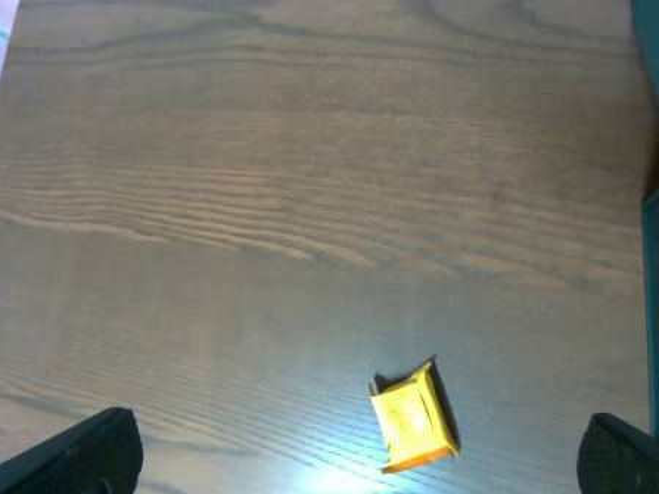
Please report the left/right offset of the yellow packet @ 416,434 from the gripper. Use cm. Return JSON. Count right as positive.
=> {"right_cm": 4.7}
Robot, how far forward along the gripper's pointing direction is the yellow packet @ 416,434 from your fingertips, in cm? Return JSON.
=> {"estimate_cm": 20.5}
